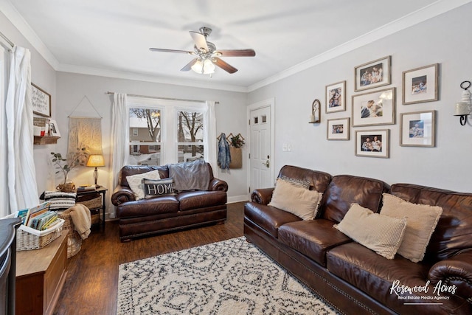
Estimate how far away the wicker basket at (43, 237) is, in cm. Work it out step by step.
Edges: (16, 239), (62, 231)
Actual size ~ 36.7 cm
Size in pixels = sqrt((62 - 16)**2 + (239 - 231)**2) = 47 px
Focal length ~ 230 px
Depth = focal length * actual size / size in pixels = 230 * 36.7 / 47 = 179.6 cm
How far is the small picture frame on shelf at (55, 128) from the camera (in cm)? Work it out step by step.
Edges: (50, 118), (56, 136)
Actual size ~ 28.0 cm
Size in pixels = sqrt((56 - 50)**2 + (136 - 118)**2) = 19 px
Depth = focal length * actual size / size in pixels = 230 * 28.0 / 19 = 338.9 cm
